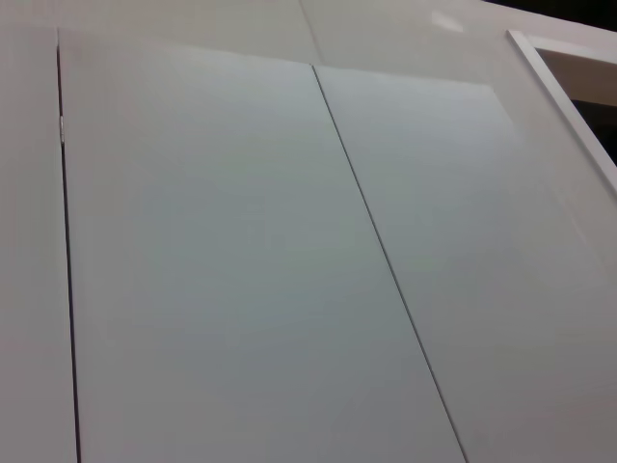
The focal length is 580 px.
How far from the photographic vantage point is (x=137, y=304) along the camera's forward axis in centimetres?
57.4

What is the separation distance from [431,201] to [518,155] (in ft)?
0.864

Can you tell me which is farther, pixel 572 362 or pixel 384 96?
pixel 384 96

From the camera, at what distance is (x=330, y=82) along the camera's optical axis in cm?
93.9

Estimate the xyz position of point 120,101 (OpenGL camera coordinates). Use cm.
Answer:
(-24.3, 16.3, -73.3)

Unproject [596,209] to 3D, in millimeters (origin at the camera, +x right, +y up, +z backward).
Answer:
(480, 40, -1007)

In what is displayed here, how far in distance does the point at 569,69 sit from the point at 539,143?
564 mm

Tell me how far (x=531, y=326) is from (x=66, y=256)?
568 mm

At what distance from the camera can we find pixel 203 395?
1.782 ft

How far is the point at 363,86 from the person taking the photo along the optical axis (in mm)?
968

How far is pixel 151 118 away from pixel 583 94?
1327 mm

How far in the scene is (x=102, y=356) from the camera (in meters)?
0.530

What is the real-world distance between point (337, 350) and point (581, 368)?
34.3 centimetres

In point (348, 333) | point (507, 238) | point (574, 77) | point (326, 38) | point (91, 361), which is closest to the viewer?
point (91, 361)

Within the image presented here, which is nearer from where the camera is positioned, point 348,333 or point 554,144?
point 348,333

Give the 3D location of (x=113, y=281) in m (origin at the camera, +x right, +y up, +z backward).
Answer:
(-0.199, -0.048, -0.579)

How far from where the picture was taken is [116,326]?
21.74 inches

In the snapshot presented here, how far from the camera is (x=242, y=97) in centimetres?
83.0

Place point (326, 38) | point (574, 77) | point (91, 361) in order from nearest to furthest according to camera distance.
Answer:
1. point (91, 361)
2. point (326, 38)
3. point (574, 77)

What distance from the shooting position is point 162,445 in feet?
1.654

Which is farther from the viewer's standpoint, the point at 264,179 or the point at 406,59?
the point at 406,59

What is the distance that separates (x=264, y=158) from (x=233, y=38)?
0.845 ft

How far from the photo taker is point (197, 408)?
53.3 centimetres
